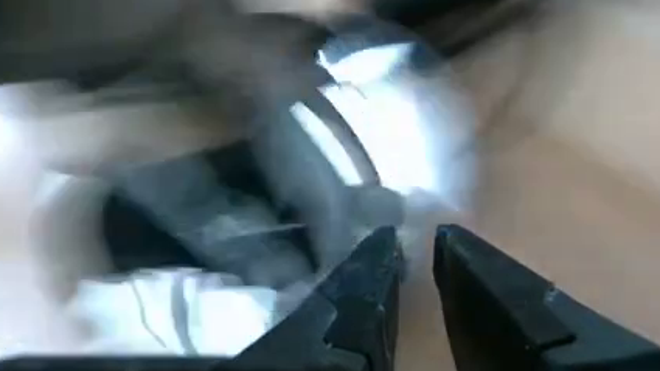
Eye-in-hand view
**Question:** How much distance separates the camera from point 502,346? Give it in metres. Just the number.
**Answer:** 0.070

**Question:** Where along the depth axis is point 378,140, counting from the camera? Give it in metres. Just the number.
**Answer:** 0.141

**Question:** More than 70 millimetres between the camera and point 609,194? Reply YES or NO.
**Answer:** YES

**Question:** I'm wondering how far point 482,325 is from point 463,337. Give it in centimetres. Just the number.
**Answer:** 1.1

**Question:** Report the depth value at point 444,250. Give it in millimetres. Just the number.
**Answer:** 98

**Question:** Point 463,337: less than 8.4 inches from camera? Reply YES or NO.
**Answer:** YES

